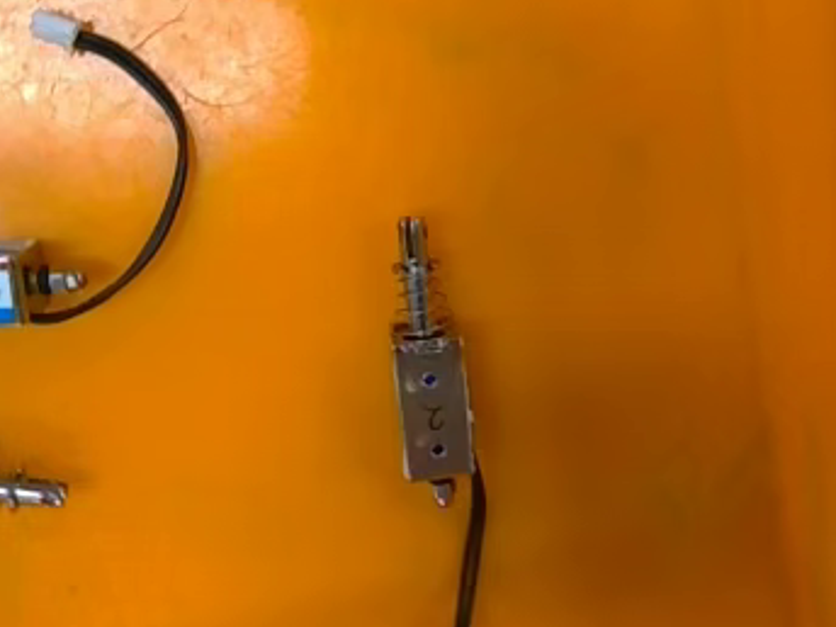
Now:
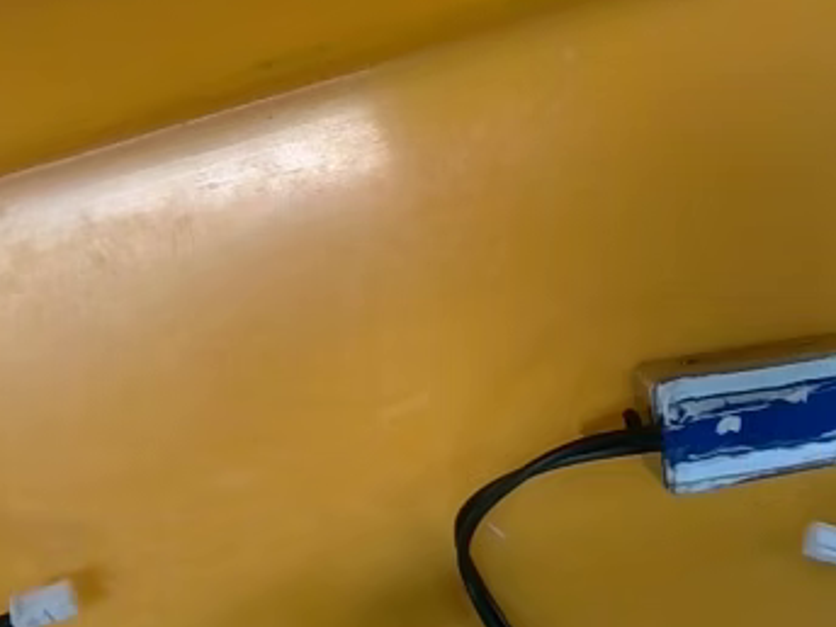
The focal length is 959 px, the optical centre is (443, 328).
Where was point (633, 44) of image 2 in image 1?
out of view
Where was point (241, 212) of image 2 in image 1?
out of view
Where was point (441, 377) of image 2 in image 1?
out of view
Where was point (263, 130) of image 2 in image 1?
out of view
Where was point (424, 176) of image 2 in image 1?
out of view
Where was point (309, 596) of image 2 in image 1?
out of view
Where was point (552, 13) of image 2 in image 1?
out of view
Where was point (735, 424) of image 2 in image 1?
out of view
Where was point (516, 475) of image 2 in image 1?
out of view
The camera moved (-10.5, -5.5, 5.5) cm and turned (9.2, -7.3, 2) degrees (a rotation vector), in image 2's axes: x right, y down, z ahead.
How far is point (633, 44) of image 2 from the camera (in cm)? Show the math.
In image 1: out of view, so can't triangulate
Depth ≈ 13.0 cm
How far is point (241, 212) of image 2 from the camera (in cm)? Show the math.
In image 1: out of view, so can't triangulate
Depth ≈ 13.4 cm
